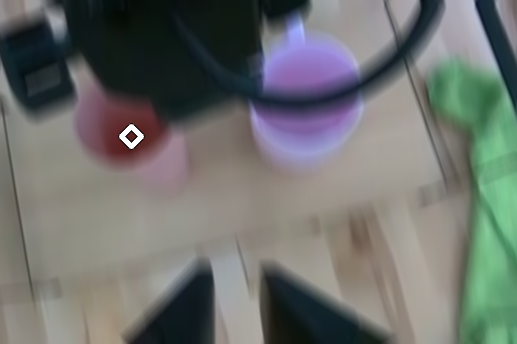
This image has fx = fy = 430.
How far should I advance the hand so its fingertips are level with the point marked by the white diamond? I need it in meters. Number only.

0.267

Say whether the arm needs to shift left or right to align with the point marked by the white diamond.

left

